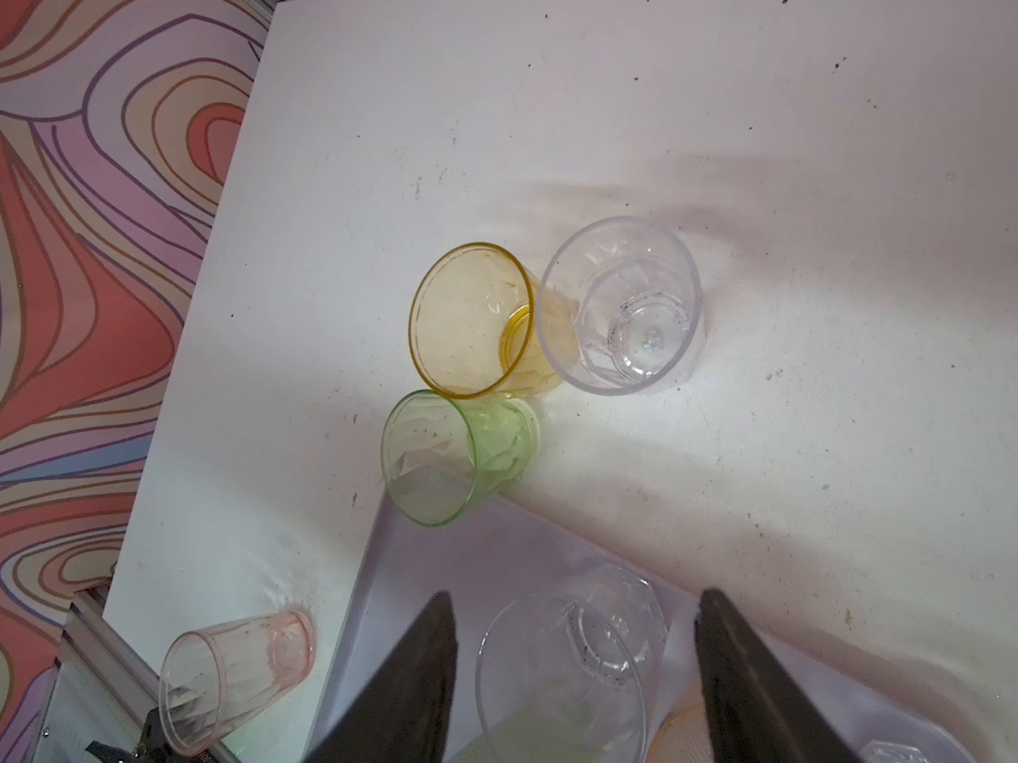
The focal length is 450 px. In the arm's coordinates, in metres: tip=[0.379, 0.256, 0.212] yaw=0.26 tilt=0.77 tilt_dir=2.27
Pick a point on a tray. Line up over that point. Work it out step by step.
Tray: pixel (498, 554)
Spot straight below the gripper: (700, 522)
Error right in the image ≈ -0.140 m
Error up in the image ≈ -0.027 m
Image right, in the arm's axes = (cos(yaw), sin(yaw)) = (cos(0.26), sin(0.26)) = (0.966, 0.257)
Image up, in the arm's axes = (-sin(yaw), cos(yaw)) = (-0.257, 0.966)
Move = error right × image right + error up × image up = -0.140 × (0.966, 0.257) + (-0.027) × (-0.257, 0.966) = (-0.128, -0.062) m
Goal = tip + move = (0.379, 0.256) + (-0.128, -0.062) = (0.251, 0.194) m
Distance to move = √((-0.128)² + (-0.062)²) = 0.142 m
Lined up to begin with (within 0.02 m)? 0.142 ≥ 0.02, so no
